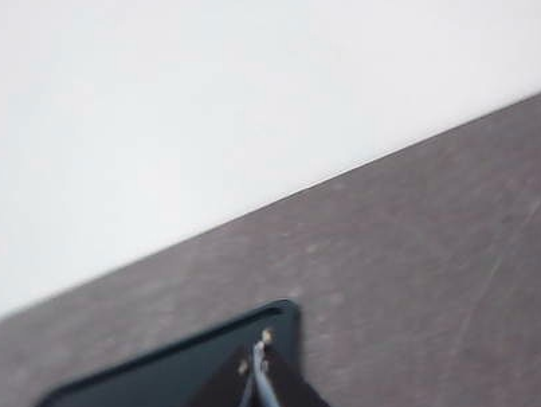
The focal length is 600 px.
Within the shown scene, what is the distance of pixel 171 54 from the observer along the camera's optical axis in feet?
2.474

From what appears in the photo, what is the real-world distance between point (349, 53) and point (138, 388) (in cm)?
46.4

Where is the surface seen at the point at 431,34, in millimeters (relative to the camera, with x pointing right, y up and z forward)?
(188, 198, 732)

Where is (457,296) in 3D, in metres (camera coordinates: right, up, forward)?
(0.132, -0.066, 0.429)

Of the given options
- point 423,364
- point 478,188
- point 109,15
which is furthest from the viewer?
point 109,15

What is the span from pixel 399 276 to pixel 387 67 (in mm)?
342

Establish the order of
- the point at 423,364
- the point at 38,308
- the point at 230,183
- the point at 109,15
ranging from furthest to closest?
1. the point at 38,308
2. the point at 230,183
3. the point at 109,15
4. the point at 423,364

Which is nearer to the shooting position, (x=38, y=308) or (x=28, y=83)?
(x=28, y=83)

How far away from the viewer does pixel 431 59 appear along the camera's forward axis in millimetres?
741

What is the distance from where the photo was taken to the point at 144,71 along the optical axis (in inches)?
30.05

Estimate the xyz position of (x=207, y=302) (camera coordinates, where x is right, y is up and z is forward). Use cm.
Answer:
(-6.4, -10.1, 60.8)

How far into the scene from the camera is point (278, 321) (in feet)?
1.637

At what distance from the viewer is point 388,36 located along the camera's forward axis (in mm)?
735

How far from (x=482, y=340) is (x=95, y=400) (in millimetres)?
325

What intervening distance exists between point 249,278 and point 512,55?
41.2cm

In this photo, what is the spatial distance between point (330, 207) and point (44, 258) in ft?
1.413

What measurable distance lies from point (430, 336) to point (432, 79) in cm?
43.0

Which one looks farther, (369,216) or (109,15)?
(109,15)

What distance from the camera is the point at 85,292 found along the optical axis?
830 millimetres

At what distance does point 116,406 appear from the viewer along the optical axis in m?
0.488

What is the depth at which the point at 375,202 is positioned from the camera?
0.651 metres

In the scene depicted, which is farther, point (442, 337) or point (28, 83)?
point (28, 83)

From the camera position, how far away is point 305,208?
2.397 ft
